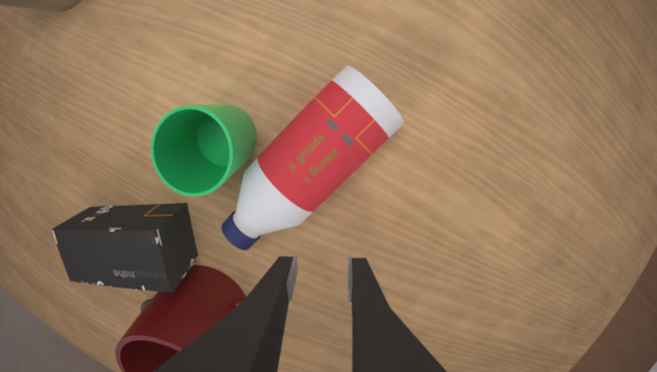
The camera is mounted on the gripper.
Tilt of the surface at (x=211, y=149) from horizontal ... 0°
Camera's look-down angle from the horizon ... 74°
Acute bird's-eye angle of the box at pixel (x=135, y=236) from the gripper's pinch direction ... 2°
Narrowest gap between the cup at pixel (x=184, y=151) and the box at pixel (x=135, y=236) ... 1.7 inches
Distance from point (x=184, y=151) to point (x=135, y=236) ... 3.0 inches
